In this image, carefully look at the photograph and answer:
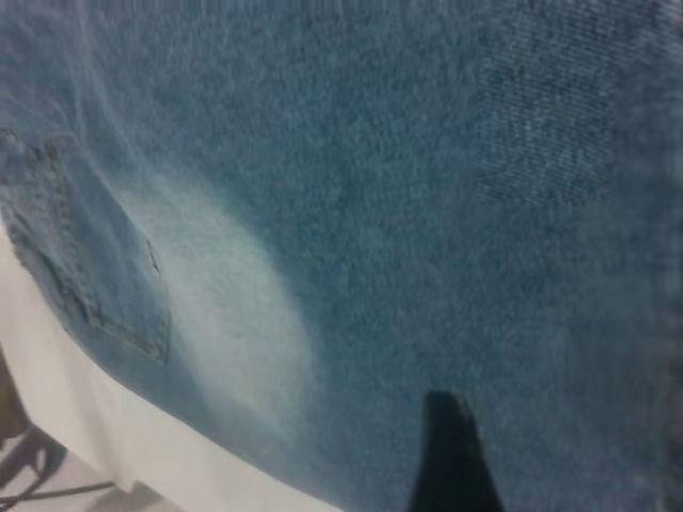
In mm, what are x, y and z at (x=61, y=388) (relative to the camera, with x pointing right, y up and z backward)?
(-245, -114, -583)

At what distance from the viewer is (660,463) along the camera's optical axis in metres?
0.13

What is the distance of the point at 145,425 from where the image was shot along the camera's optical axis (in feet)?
1.43

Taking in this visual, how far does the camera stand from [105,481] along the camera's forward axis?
579 mm

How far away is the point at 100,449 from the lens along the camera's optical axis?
0.55m

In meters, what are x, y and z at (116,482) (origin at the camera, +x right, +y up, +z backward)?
(-0.184, -0.186, -0.551)

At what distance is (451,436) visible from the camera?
0.10 metres

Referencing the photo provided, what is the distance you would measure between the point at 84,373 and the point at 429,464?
463 mm

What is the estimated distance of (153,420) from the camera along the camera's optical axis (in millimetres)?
421

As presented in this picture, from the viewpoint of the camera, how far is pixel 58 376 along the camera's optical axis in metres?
0.58

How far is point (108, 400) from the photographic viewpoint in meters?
0.48

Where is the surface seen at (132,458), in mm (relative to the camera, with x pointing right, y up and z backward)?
(-151, -146, -486)

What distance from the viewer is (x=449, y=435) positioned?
0.10 meters
